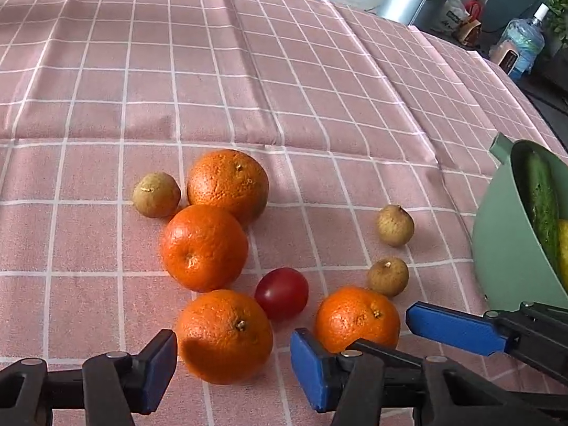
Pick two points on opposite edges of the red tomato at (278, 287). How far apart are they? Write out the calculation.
True size: about 2.6 cm
Edge pixels: (268, 272), (298, 314)
Apparent size = sqrt((298 - 268)^2 + (314 - 272)^2) = 52 px
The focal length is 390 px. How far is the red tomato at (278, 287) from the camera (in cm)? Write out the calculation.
Distance from the camera = focal length * true size / apparent size = 390 * 2.6 / 52 = 19.5 cm
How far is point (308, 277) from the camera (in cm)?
22.6
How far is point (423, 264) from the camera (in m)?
0.255
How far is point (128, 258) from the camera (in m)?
0.205
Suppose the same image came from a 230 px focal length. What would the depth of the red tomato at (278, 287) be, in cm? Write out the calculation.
Distance from the camera = focal length * true size / apparent size = 230 * 2.6 / 52 = 11.5 cm
